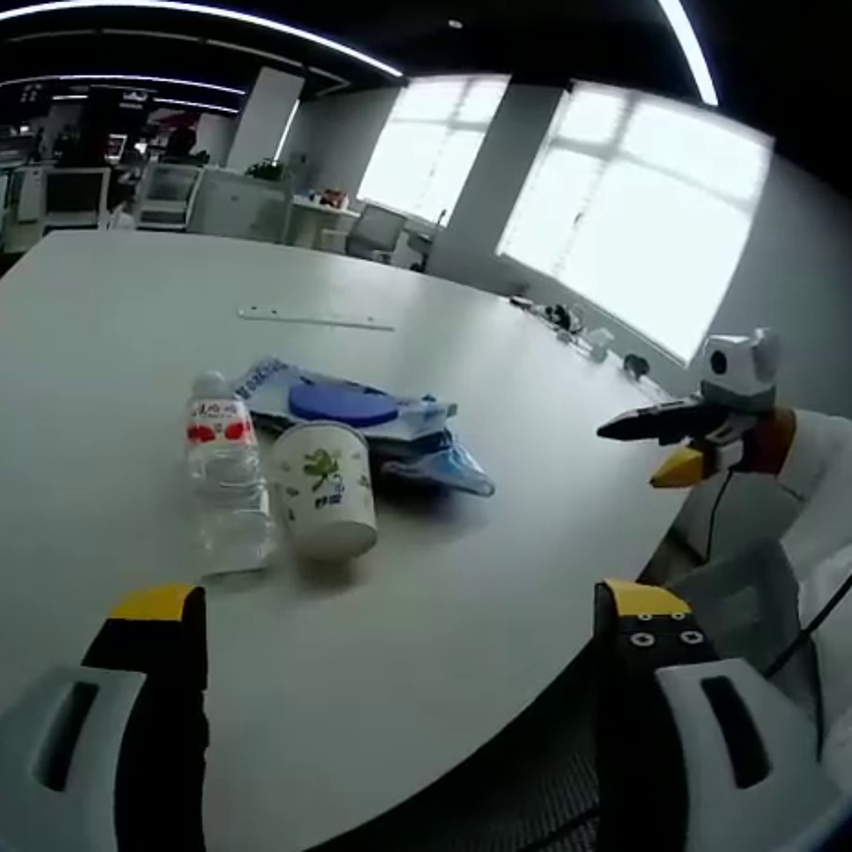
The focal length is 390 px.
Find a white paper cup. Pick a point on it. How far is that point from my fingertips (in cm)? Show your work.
Where the fingertips would meet: at (392, 569), depth ≈ 12.4 cm
White paper cup: at (321, 455), depth ≈ 25.2 cm
Ahead = object depth − fingertip depth = 25.2 − 12.4 = 12.8 cm
Right of the fingertips ≈ -5.0 cm
Down from the fingertips ≈ -2.7 cm
Distance = √(ahead² + right² + down²) = √(12.8² + (-5.0)² + (-2.7)²) = 14.0 cm
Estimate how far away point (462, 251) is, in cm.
313.2
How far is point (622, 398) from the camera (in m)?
1.020
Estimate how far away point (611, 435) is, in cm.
34.6
